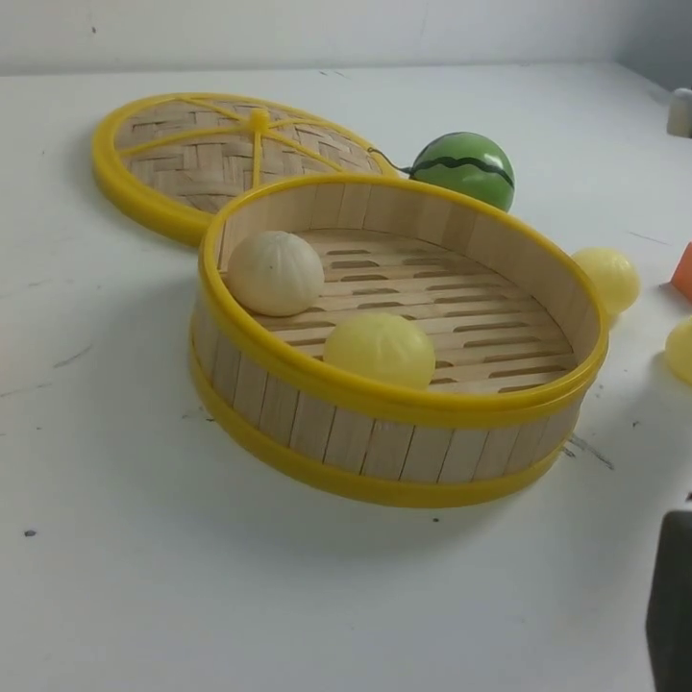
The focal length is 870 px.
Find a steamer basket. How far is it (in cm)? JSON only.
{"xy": [435, 260], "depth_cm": 53.5}
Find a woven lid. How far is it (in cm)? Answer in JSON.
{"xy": [187, 147], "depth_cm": 57.8}
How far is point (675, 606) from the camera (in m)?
0.11
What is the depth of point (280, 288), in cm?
44.1
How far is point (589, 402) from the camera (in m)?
0.51
